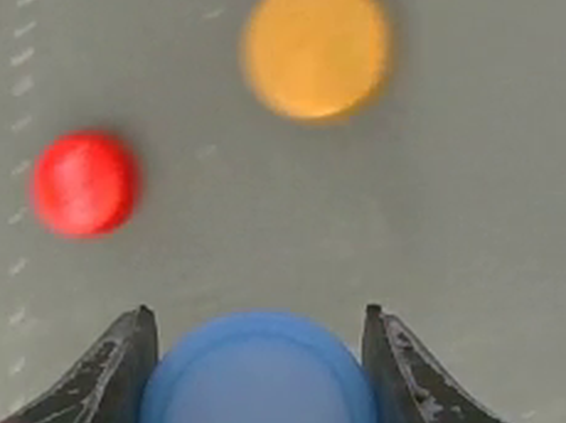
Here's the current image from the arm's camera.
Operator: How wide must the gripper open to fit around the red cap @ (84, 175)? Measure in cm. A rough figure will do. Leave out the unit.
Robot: 3
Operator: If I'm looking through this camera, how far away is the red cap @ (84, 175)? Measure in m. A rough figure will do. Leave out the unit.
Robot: 0.27
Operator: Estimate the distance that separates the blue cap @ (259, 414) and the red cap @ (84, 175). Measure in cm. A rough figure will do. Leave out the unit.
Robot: 16
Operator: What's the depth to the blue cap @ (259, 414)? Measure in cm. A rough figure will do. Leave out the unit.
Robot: 12
